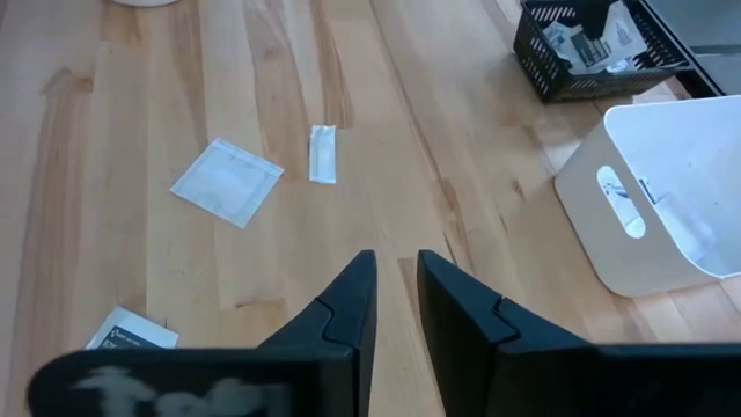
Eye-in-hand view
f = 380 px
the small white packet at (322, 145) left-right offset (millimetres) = left 52
